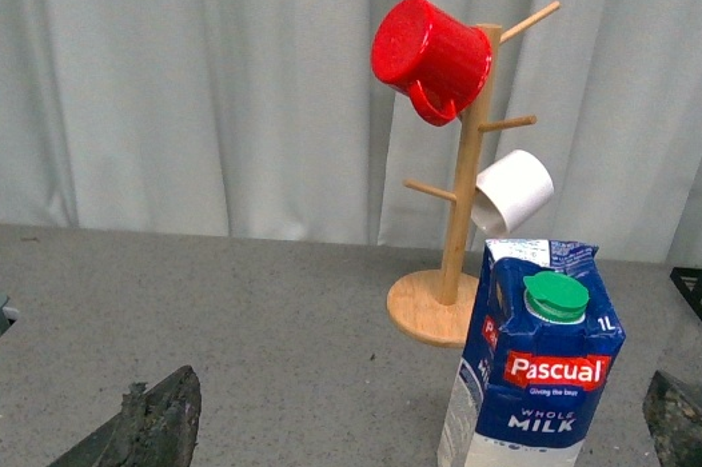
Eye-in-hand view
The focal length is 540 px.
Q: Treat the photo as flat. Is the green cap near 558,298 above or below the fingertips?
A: above
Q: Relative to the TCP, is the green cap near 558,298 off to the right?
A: yes
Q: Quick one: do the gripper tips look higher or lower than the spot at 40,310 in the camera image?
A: lower
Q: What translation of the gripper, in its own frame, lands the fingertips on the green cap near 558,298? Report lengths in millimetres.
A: 87 millimetres to the right, then 73 millimetres down, then 155 millimetres forward
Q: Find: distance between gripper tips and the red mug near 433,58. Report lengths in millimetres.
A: 345 millimetres
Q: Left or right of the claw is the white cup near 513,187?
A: right
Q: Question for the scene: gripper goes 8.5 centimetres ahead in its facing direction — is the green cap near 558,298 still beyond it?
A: yes
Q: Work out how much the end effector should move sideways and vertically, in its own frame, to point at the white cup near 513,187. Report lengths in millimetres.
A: 129 millimetres to the right, then 103 millimetres down
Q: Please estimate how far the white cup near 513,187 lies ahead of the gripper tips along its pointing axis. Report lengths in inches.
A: 16.2 inches
